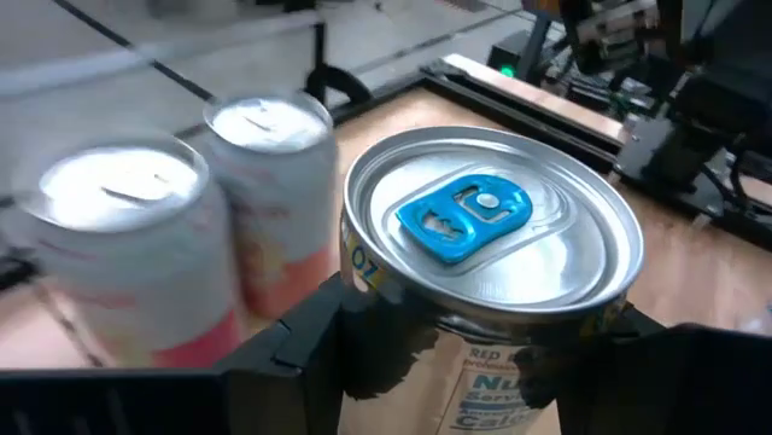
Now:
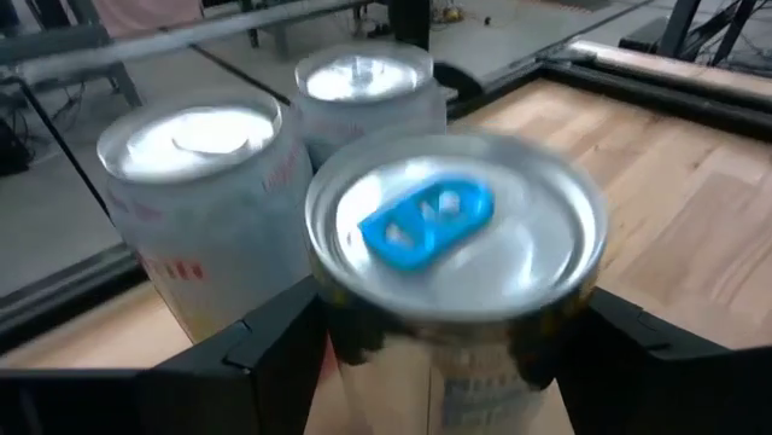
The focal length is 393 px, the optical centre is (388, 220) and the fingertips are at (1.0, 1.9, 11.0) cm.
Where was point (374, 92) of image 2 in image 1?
[281, 143]
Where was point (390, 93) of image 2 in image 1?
[295, 146]
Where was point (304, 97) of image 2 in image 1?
[215, 136]
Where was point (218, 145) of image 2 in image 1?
[143, 189]
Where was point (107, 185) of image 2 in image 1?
[36, 228]
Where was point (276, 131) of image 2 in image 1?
[204, 178]
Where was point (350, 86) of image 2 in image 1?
[258, 132]
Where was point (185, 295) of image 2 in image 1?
[107, 322]
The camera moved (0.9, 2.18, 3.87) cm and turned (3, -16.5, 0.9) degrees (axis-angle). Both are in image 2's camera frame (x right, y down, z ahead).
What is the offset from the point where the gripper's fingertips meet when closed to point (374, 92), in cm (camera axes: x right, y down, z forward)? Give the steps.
Match in image 1: (281, 143)
Lens distortion: small
Corrected for the turn = (281, 143) rotated by (-3, 16.5, -0.9) degrees = (396, 167)
Disparity in y = 167 - 92 = 75 px
Pixels from centre = 167 - 220 = -53 px
Depth = (focal length × move down - pixels from centre × move ahead) / disparity = (393 × 2.18 - (-53) × 3.87) / 75 = (856.74 - (-205.11)) / 75 = 1061.85 / 75 = 14.2 cm
Right of the camera = (x - centre x) × depth / focal length = (374 - 388) × 14.2 / 393 = -0.5 cm
Down from the camera = (y - centre y) × depth / focal length = (92 - 220) × 14.2 / 393 = -4.6 cm
From the fingertips = (right, down, depth) - fingertips = (-0.5, -4.6, 14.2) - (1.0, 1.9, 11.0) = (-1.5, -6.5, 3.2) cm
If I closed now, would that point be between the fingertips? no
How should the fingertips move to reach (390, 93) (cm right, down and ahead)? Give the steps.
Match in image 1: (295, 146)
Lens distortion: small
Corrected for the turn = (295, 146) rotated by (-3, 16.5, -0.9) degrees = (409, 169)
Disparity in y = 169 - 93 = 76 px
Pixels from centre = 169 - 220 = -51 px
Depth = (focal length × move down - pixels from centre × move ahead) / disparity = (393 × 2.18 - (-51) × 3.87) / 76 = (856.74 - (-197.37)) / 76 = 1054.11 / 76 = 13.9 cm
Right of the camera = (x - centre x) × depth / focal length = (390 - 388) × 13.9 / 393 = 0.1 cm
Down from the camera = (y - centre y) × depth / focal length = (93 - 220) × 13.9 / 393 = -4.5 cm
From the fingertips = (right, down, depth) - fingertips = (0.1, -4.5, 13.9) - (1.0, 1.9, 11.0) = (-0.9, -6.4, 2.9) cm
If I closed now, would that point be between the fingertips? no
